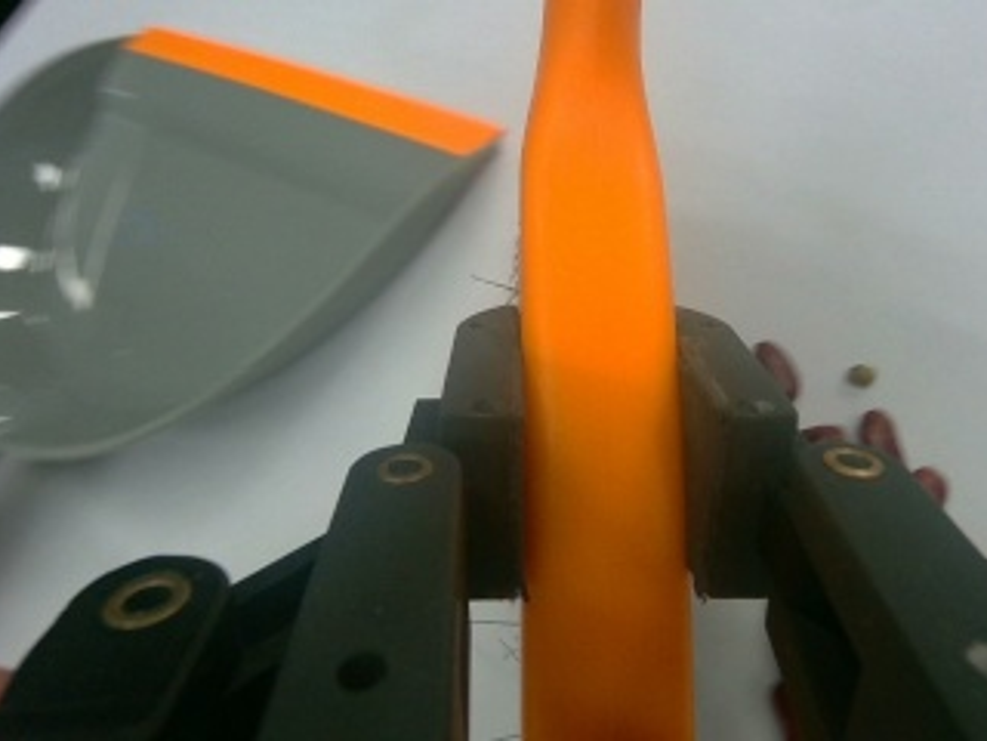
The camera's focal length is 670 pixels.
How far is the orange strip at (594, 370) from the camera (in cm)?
8.1
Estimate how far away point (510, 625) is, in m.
0.156
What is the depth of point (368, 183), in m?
0.207
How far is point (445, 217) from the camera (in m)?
0.199
